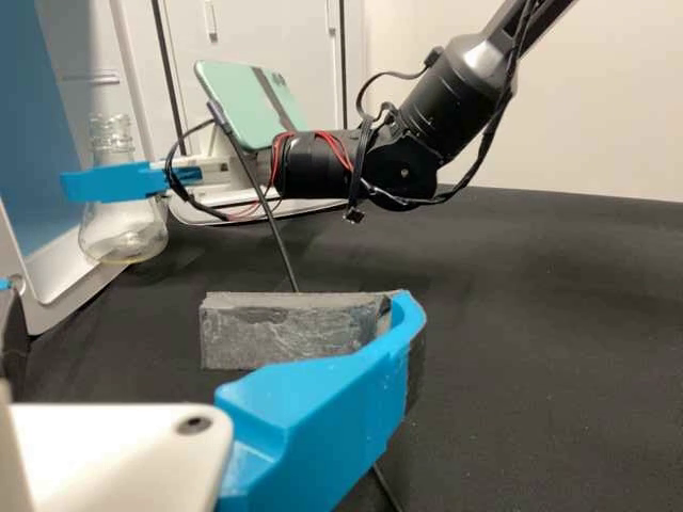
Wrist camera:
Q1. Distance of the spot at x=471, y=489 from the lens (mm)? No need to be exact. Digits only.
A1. 274

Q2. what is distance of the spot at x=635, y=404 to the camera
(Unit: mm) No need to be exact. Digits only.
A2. 326

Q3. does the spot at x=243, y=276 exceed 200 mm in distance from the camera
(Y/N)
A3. Y

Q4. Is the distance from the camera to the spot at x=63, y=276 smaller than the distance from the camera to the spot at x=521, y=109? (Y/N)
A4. Y

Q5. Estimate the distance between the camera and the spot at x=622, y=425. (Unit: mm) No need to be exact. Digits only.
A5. 312

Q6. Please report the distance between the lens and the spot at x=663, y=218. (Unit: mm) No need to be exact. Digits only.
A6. 600

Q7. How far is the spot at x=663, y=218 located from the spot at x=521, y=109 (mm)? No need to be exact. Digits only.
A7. 225

